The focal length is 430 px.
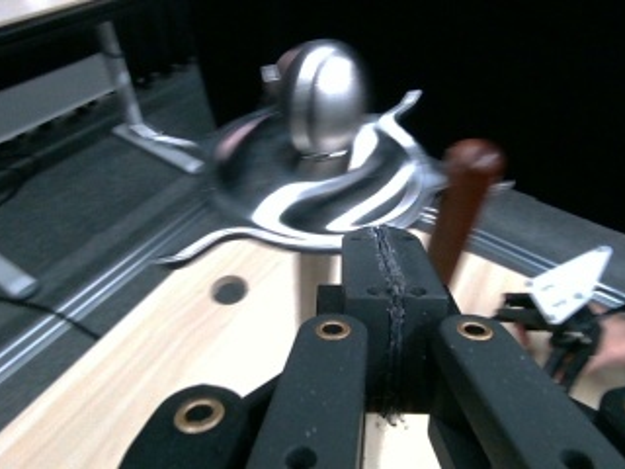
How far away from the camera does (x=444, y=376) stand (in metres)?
0.069

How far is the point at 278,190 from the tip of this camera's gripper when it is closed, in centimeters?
4.3

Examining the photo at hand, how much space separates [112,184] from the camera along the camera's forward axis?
174.6 cm

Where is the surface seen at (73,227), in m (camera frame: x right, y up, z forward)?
(-0.861, 0.025, 1.584)

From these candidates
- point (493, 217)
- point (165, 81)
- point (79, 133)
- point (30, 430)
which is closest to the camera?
point (30, 430)

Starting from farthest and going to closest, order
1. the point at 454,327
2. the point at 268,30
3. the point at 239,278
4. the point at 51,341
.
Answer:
the point at 268,30, the point at 51,341, the point at 239,278, the point at 454,327

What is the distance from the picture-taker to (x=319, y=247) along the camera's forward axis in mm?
126

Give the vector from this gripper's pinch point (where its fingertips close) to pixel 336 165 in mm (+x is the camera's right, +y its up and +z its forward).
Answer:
(-9, 31, 32)

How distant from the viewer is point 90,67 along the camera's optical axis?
5.577ft

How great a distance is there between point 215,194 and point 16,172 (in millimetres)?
2020

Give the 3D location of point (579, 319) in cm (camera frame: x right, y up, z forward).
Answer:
(26.0, -8.3, 39.5)

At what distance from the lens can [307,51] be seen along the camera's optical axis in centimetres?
12.5

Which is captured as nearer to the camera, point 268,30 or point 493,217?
point 268,30

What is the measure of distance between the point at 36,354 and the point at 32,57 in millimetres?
1018

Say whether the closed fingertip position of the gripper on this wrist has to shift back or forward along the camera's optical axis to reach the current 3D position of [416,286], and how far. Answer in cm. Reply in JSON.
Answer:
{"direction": "back", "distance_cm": 3.0}

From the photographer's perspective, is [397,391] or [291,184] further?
[291,184]

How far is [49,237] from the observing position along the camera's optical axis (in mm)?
1553

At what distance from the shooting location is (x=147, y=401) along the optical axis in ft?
1.601

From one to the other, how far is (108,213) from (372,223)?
1.695 m

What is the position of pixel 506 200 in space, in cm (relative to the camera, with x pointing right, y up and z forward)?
(79.4, 14.0, 168.0)

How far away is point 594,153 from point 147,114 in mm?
1909

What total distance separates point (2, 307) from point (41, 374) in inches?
11.58

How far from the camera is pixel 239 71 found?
1591 mm

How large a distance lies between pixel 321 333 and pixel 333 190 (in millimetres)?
77

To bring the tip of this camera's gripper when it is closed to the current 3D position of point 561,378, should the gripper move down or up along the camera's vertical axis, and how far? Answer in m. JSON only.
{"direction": "down", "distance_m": 0.141}

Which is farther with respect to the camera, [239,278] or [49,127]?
[49,127]

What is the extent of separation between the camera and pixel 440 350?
0.071 meters
